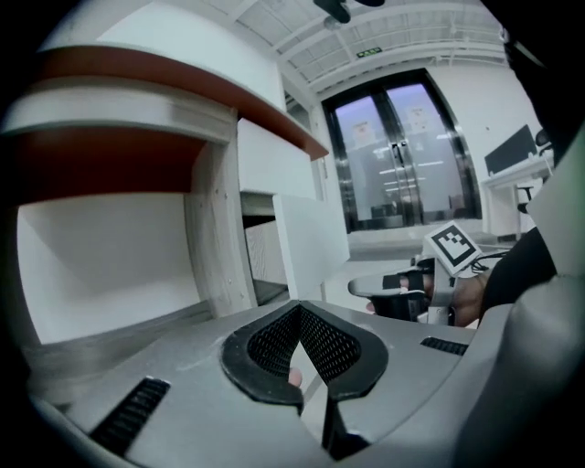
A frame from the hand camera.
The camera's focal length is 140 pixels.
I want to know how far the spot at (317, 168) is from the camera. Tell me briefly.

The depth is 191.0 cm.

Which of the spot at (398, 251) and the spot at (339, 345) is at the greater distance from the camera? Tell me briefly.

The spot at (398, 251), by depth.

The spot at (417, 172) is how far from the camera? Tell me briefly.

Close to 137.6 cm.

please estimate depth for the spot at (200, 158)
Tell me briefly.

26.3 cm.

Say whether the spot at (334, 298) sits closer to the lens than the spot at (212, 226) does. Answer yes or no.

No.

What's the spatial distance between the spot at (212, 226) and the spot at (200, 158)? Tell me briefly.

roughly 18.1 cm

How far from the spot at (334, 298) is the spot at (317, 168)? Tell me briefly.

Best guess: 171.8 cm.

